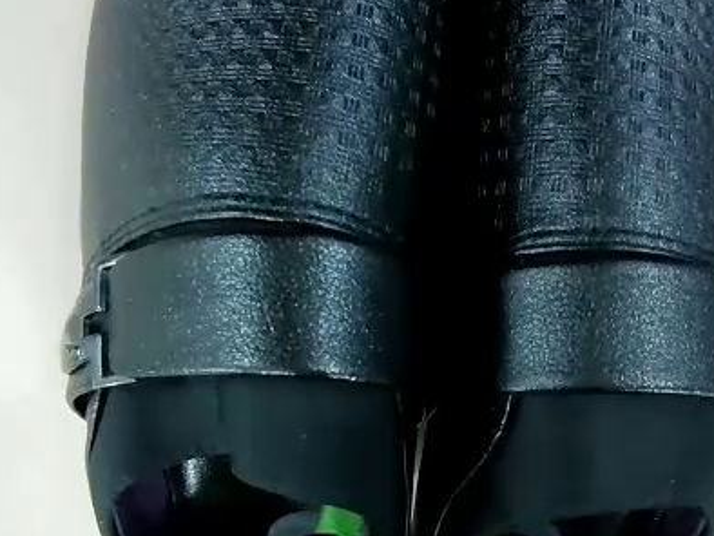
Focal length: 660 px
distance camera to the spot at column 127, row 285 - 10 centimeters
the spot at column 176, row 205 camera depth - 10 centimeters
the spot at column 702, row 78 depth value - 10 centimeters
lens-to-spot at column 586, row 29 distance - 10 centimeters
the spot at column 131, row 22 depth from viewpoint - 11 centimeters
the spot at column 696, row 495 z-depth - 10 centimeters
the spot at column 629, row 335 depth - 10 centimeters
